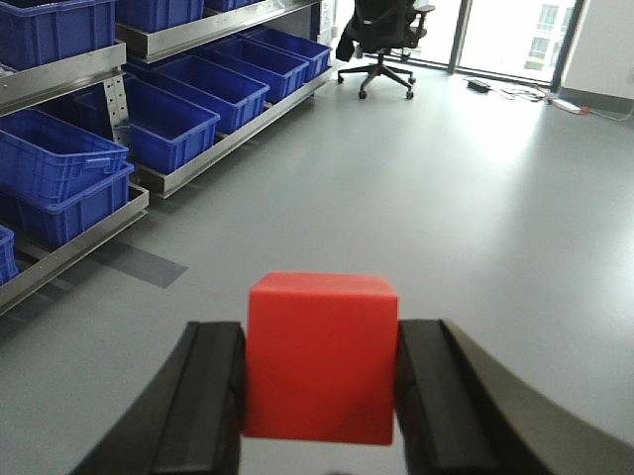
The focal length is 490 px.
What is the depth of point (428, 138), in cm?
290.9
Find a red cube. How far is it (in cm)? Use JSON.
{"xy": [322, 332], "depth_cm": 10.5}
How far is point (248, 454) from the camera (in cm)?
119.8
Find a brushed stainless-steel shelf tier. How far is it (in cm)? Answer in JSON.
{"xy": [151, 47], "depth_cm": 166.2}
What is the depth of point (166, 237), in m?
1.957
